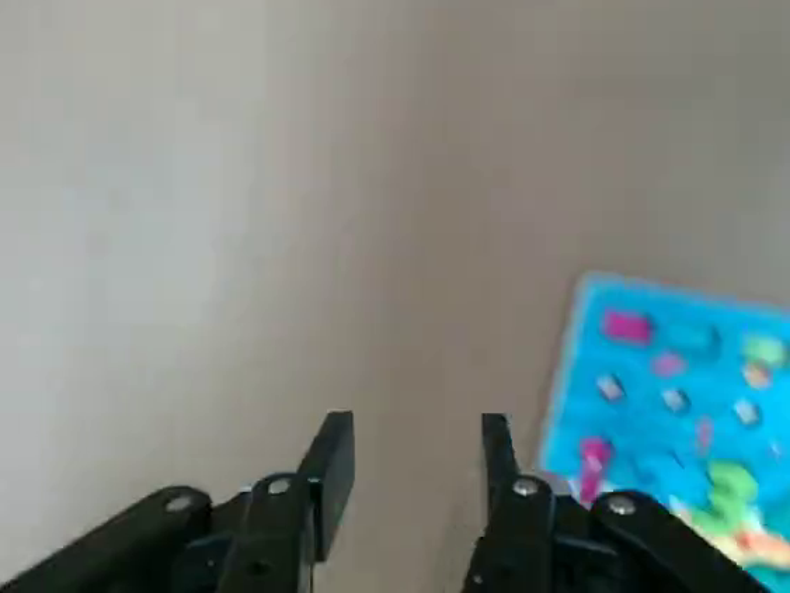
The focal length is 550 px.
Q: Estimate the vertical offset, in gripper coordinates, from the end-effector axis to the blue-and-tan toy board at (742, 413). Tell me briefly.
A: The gripper should go 1.5 inches down.
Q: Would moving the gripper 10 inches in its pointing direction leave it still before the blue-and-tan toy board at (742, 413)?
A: no
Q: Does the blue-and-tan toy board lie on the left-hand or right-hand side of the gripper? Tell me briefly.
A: For the blue-and-tan toy board, it's right.
